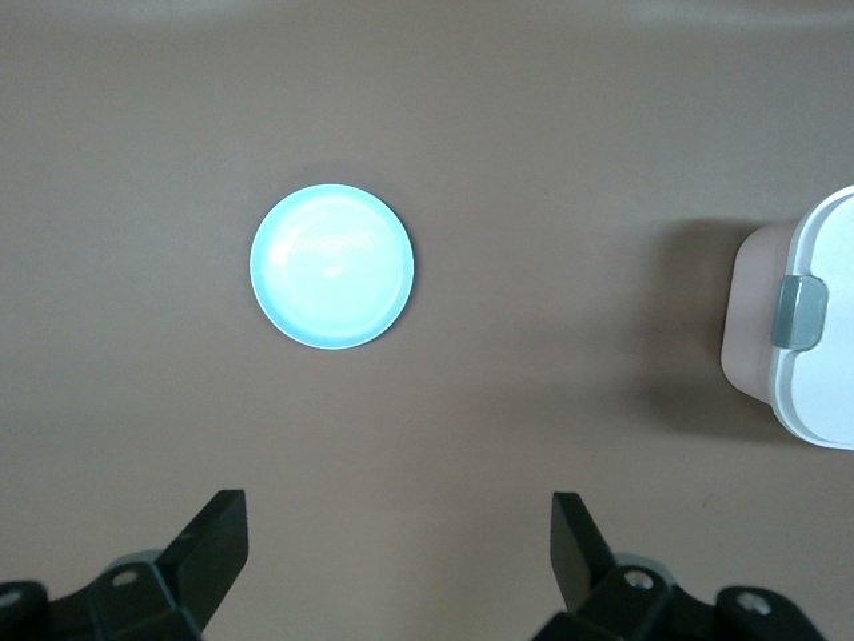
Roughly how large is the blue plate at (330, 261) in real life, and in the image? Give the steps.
Real size ≈ 18.6 cm
Opposite edges: (331, 184), (331, 349)
Size in the image = 349 - 184 = 165 px
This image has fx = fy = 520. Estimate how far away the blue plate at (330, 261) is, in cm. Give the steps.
Depth = focal length · real size / size in the image = 520 · 18.6 / 165 = 58.6 cm
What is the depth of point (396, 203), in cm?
59.7
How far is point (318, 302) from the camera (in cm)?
60.3
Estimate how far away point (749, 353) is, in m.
0.529
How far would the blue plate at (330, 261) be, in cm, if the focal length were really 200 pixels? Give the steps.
Depth = focal length · real size / size in the image = 200 · 18.6 / 165 = 22.5 cm
